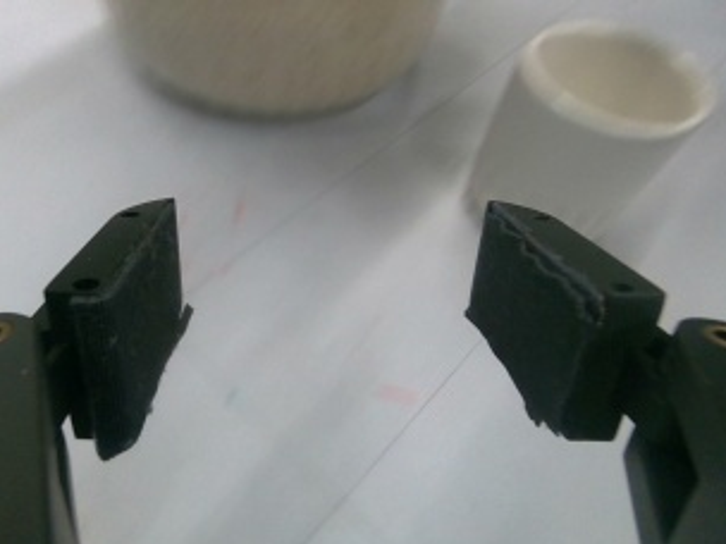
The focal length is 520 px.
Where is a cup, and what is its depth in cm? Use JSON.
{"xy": [607, 99], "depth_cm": 20.7}
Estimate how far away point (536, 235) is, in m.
0.095
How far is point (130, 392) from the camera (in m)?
0.084
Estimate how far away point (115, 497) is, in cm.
16.0
